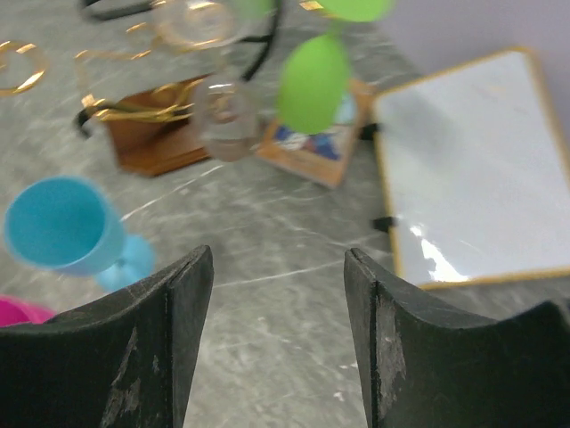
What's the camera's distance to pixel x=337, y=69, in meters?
0.366 m.
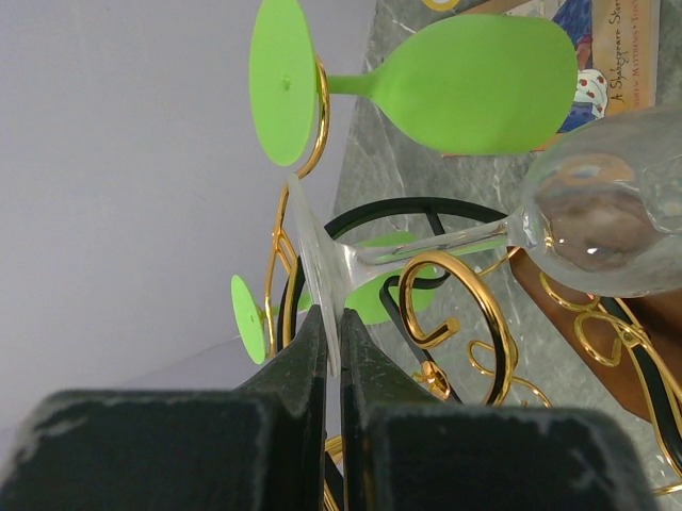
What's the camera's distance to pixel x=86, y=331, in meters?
0.571 m.
